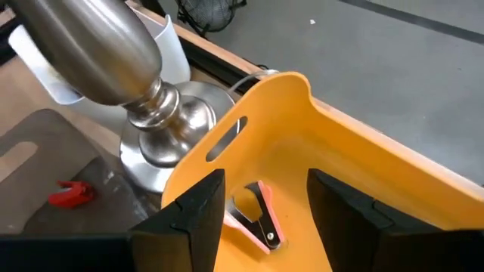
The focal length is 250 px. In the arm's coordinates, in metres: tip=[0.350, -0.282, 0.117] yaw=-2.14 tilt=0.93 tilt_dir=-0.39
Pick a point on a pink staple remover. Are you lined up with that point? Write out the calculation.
Pink staple remover: pixel (262, 230)
Spot straight below the gripper: (291, 229)
Gap right in the picture ≈ -0.023 m
Gap up in the picture ≈ -0.003 m
Picture right, in the arm's axes = (cos(yaw), sin(yaw)) = (cos(-2.14), sin(-2.14)) = (-0.539, -0.842)
Picture up, in the arm's axes = (-sin(yaw), cos(yaw)) = (0.842, -0.539)
Move = gap right × picture right + gap up × picture up = -0.023 × (-0.539, -0.842) + (-0.003) × (0.842, -0.539) = (0.010, 0.021) m
Goal = tip + move = (0.350, -0.282) + (0.010, 0.021) = (0.360, -0.261) m
Distance to move = √(0.010² + 0.021²) = 0.023 m
Lined up (within 0.02 m)? 0.023 ≥ 0.02, so no
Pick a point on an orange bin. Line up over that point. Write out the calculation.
Orange bin: pixel (299, 136)
Spot straight below the gripper: (291, 229)
Gap right in the picture ≈ 0.016 m
Gap up in the picture ≈ 0.080 m
Picture right, in the arm's axes = (cos(yaw), sin(yaw)) = (cos(-2.14), sin(-2.14)) = (-0.539, -0.842)
Picture up, in the arm's axes = (-sin(yaw), cos(yaw)) = (0.842, -0.539)
Move = gap right × picture right + gap up × picture up = 0.016 × (-0.539, -0.842) + 0.080 × (0.842, -0.539) = (0.059, -0.057) m
Goal = tip + move = (0.350, -0.282) + (0.059, -0.057) = (0.409, -0.339) m
Distance to move = √(0.059² + (-0.057)²) = 0.082 m
Lined up before moving (within 0.02 m)? 0.082 ≥ 0.02, so no
